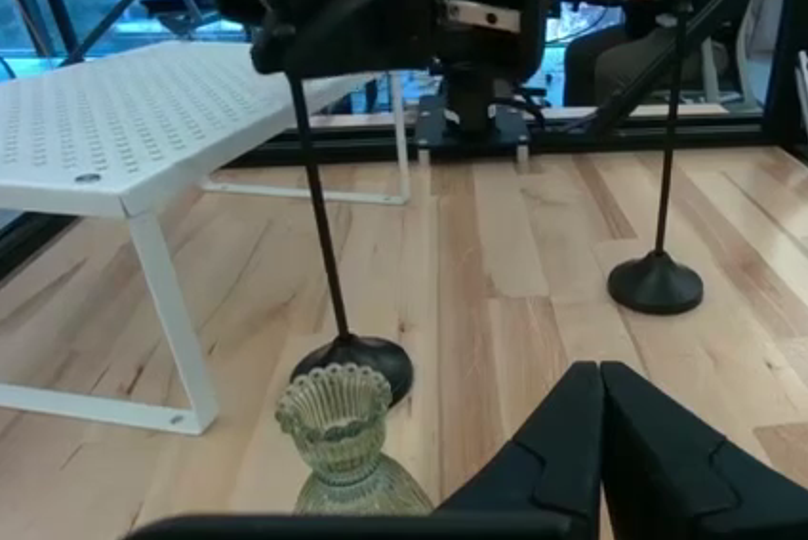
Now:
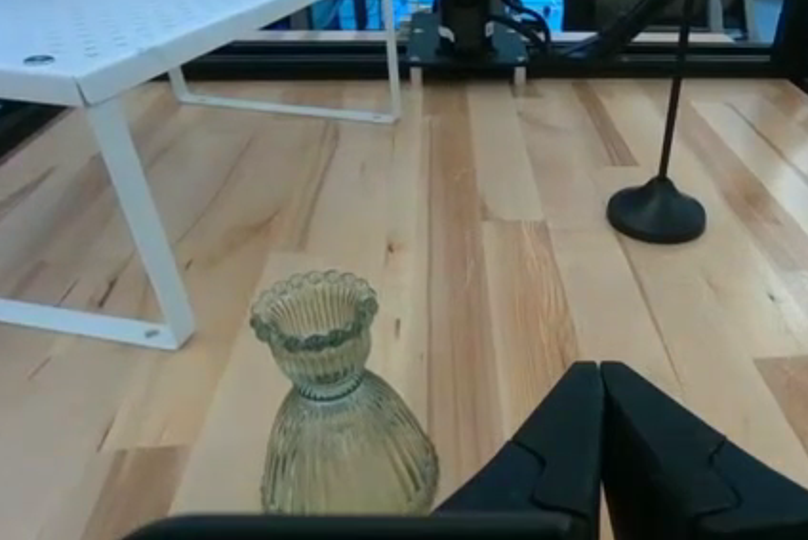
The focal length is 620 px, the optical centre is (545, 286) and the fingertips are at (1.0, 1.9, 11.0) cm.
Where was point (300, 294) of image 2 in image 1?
[320, 388]
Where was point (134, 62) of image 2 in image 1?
[170, 174]
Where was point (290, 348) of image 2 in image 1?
[311, 439]
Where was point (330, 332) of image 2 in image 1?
[348, 424]
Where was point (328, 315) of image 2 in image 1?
[346, 408]
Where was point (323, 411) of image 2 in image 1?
[341, 495]
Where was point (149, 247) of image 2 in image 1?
[179, 339]
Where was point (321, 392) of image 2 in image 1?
[339, 478]
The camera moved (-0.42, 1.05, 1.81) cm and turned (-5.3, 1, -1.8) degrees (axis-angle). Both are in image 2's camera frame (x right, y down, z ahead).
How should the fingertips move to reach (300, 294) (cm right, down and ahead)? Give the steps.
Same point in image 1: (320, 388)
Lens distortion: small
With the camera's turn undone = (320, 388) rotated by (5.3, -1, 1.8) degrees = (308, 323)
Parallax in y = 323 - 294 = 29 px
Pixels from centre = 323 - 286 = 37 px
Depth = (focal length * move down - pixels from centre * move ahead) / parallax = (620 * 1.05 - 37 * 1.81) / 29 = (651 - 66.97) / 29 = 584.03 / 29 = 20.1 cm
Right of the camera = (x - centre x) * depth / focal length = (300 - 545) * 20.1 / 620 = -7.9 cm
Down from the camera = (y - centre y) * depth / focal length = (294 - 286) * 20.1 / 620 = 0.3 cm
From the fingertips = (right, down, depth) - fingertips = (-7.9, 0.3, 20.1) - (1.0, 1.9, 11.0) = (-8.9, -1.6, 9.1) cm
Between the fingers? no
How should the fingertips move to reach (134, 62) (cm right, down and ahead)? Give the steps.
Same point in image 1: (170, 174)
Lens distortion: small
With the camera's turn undone = (170, 174) rotated by (5.3, -1, 1.8) degrees = (151, 100)
Parallax in y = 100 - 62 = 38 px
Pixels from centre = 100 - 286 = -186 px
Depth = (focal length * move down - pixels from centre * move ahead) / parallax = (620 * 1.05 - (-186) * 1.81) / 38 = (651 - (-336.66)) / 38 = 987.66 / 38 = 26.0 cm
Right of the camera: about -17.5 cm
Down from the camera: about -9.6 cm
From the fingertips = (right, down, depth) - fingertips = (-17.5, -9.6, 26.0) - (1.0, 1.9, 11.0) = (-18.5, -11.5, 15.0) cm
Between the fingers? no
